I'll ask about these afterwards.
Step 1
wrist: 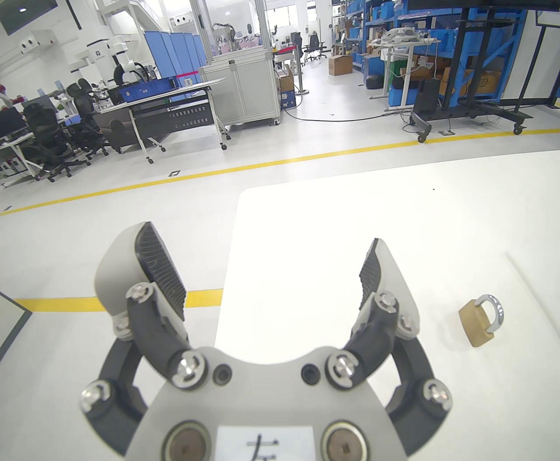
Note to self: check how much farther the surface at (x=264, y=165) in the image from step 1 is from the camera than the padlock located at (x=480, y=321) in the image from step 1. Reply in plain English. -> Depth-wise, the surface at (x=264, y=165) in the image from step 1 exceeds the padlock located at (x=480, y=321) in the image from step 1 by 1.93 m.
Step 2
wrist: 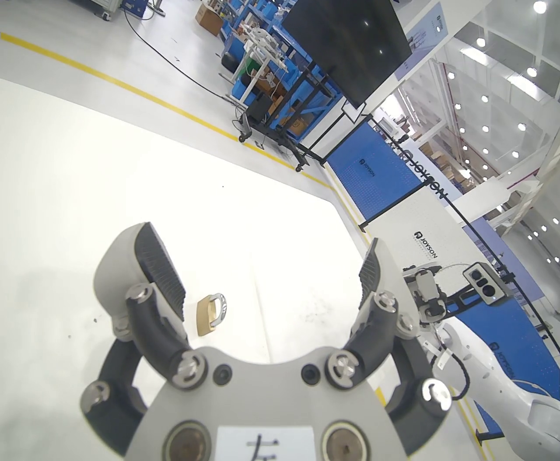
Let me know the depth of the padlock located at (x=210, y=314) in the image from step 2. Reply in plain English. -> The camera sees the padlock located at (x=210, y=314) in the image from step 2 at a depth of 0.26 m.
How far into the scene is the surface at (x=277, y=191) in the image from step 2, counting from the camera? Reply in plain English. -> Looking through the camera, the surface at (x=277, y=191) in the image from step 2 is about 0.62 m away.
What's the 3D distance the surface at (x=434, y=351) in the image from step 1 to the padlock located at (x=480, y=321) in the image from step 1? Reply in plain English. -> The segment joining the surface at (x=434, y=351) in the image from step 1 and the padlock located at (x=480, y=321) in the image from step 1 has a length of 0.06 m.
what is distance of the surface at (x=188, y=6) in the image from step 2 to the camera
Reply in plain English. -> The camera sees the surface at (x=188, y=6) in the image from step 2 at a depth of 4.23 m.
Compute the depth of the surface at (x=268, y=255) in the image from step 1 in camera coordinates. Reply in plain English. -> The camera is separated from the surface at (x=268, y=255) in the image from step 1 by 0.36 m.
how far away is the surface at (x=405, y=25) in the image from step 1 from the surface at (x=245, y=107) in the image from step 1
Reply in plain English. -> The surface at (x=245, y=107) in the image from step 1 and the surface at (x=405, y=25) in the image from step 1 are 2.52 m apart.
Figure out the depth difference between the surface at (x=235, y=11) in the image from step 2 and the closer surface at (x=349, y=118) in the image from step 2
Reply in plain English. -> From the viewpoint, the surface at (x=235, y=11) in the image from step 2 is farther than the surface at (x=349, y=118) in the image from step 2 by approximately 1.40 m.
